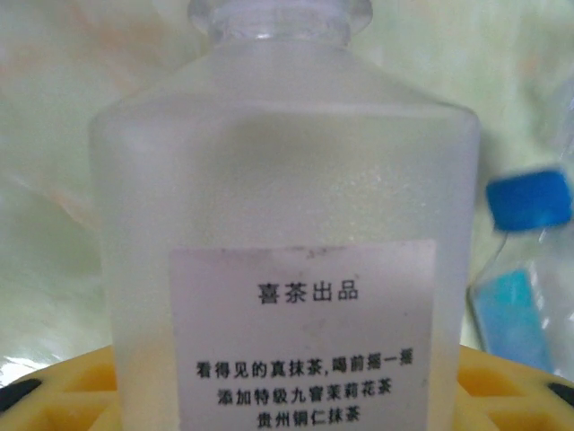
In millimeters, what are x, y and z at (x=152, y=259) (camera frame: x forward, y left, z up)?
(48, 18, -6)

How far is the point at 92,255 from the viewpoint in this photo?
0.133m

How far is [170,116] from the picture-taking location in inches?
1.80

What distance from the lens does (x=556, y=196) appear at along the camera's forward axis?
0.141 m

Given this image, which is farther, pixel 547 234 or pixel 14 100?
pixel 547 234

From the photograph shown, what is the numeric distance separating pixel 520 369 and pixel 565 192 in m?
0.106

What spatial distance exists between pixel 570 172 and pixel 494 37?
8.9 cm

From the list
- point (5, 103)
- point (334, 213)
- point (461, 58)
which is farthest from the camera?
point (461, 58)

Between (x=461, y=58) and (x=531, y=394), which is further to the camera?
(x=461, y=58)

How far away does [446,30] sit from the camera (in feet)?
0.584

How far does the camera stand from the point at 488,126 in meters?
0.185

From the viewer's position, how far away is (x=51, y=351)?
12.9 centimetres

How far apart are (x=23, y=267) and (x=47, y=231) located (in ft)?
0.049

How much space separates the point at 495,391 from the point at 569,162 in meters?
0.191

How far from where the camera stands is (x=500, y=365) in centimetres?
7.1

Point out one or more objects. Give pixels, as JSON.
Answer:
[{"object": "frosted clear bottle", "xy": [279, 206]}]

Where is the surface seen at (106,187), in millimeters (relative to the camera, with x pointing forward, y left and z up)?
(50, 26, 4)

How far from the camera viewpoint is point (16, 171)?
0.413ft
